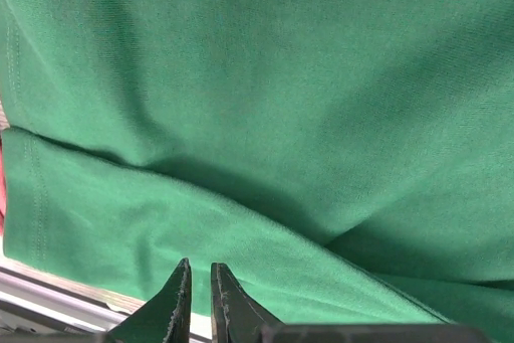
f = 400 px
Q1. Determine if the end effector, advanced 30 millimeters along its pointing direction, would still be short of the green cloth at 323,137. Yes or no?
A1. yes

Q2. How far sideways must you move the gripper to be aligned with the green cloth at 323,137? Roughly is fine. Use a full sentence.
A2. Relative to the jaws, the side-to-side position of the green cloth at 323,137 is 49 millimeters right.

